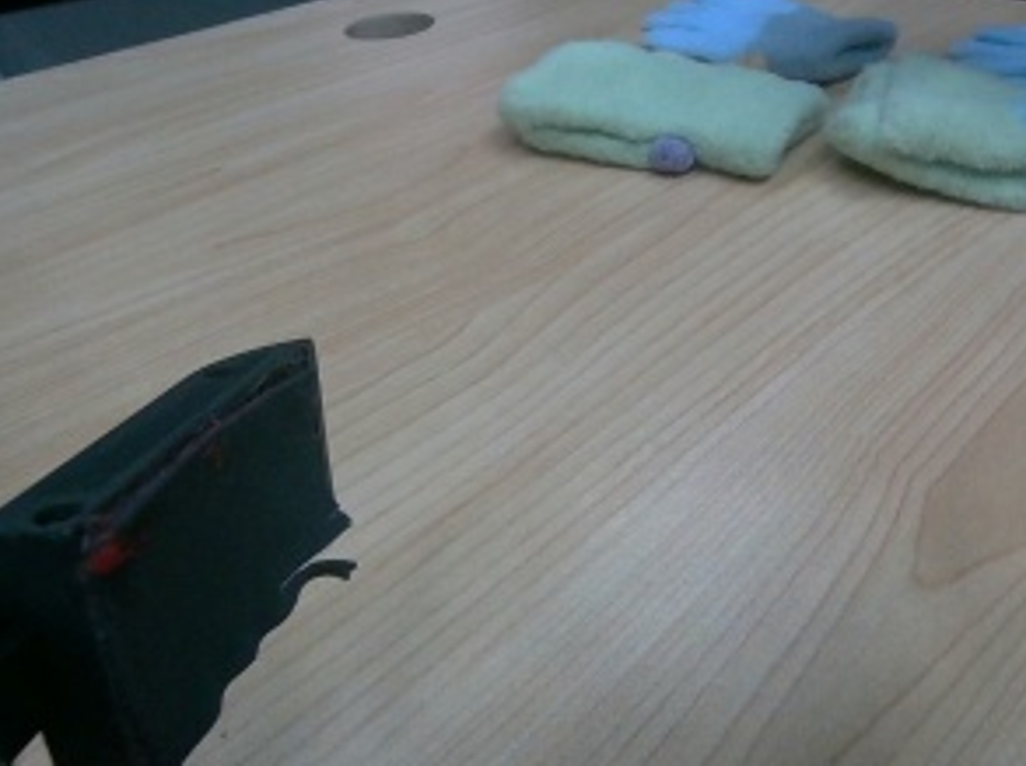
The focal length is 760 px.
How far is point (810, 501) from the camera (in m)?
0.158
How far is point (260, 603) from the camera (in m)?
0.076
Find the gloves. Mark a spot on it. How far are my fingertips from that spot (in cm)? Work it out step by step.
Where the fingertips would meet: at (691, 397), depth ≈ 11.4 cm
Gloves: at (656, 106), depth ≈ 27.5 cm
Forward = object depth − fingertip depth = 27.5 − 11.4 = 16.1 cm
Right of the fingertips ≈ 0.1 cm
Down from the fingertips ≈ -9.4 cm
Distance = √(forward² + right² + down²) = √(16.1² + 0.1² + (-9.4)²) = 18.6 cm
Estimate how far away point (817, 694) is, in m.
0.127
